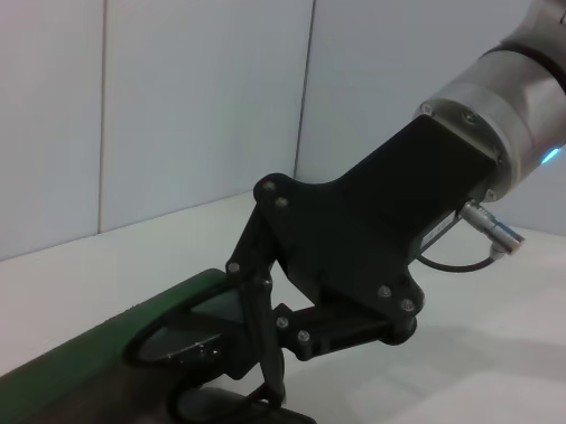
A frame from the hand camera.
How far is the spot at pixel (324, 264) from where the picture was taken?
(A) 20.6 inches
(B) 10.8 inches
B
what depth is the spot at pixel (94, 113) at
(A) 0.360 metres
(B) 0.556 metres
B
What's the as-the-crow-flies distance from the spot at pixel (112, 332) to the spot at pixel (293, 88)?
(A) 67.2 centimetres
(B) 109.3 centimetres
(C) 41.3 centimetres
A
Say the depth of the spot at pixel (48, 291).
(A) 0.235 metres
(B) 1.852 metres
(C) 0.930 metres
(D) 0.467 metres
D
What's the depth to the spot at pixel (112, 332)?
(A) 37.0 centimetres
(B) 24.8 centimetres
B
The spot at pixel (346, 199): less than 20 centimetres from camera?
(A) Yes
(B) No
B
